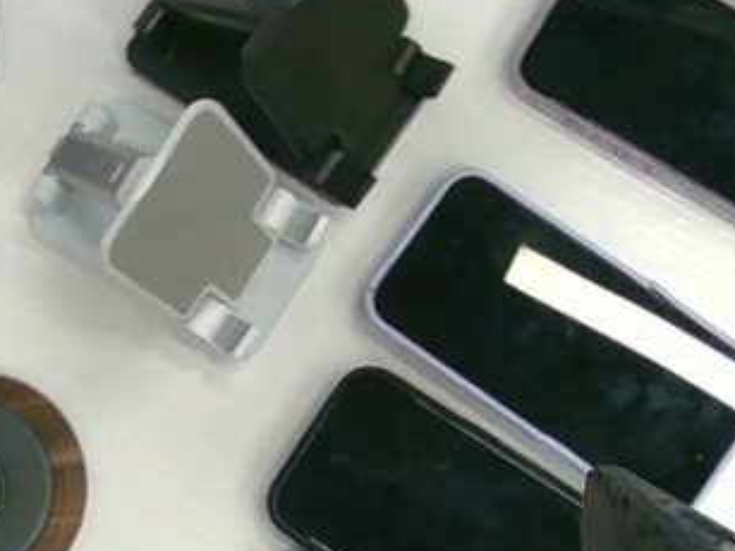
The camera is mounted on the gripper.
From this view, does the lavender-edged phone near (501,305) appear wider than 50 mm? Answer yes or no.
Yes
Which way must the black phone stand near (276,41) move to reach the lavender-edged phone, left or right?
Right
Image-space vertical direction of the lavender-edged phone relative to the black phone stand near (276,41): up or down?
Down
